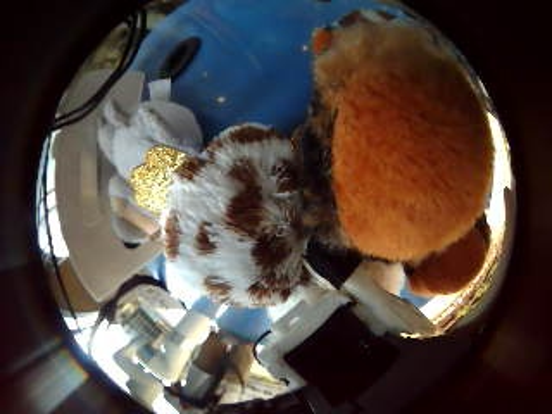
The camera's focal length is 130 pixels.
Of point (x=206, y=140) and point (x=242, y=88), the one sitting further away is point (x=206, y=140).
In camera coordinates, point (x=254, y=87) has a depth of 0.082 meters.
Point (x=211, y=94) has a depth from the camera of 0.090 meters.
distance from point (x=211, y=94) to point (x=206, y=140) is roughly 0.046 meters
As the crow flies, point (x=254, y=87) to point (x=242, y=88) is 0.011 meters.
